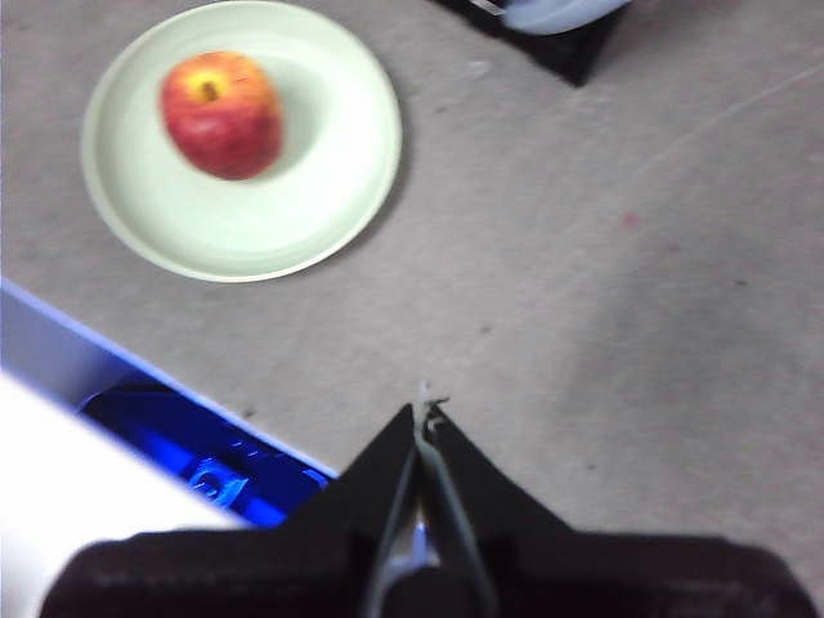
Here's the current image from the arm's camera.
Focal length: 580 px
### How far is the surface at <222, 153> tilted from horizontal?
69°

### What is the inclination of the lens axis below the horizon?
78°

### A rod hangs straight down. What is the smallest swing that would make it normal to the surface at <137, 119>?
24°

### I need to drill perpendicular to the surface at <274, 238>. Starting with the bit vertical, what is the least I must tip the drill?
2°

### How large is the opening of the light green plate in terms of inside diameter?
0.191 m

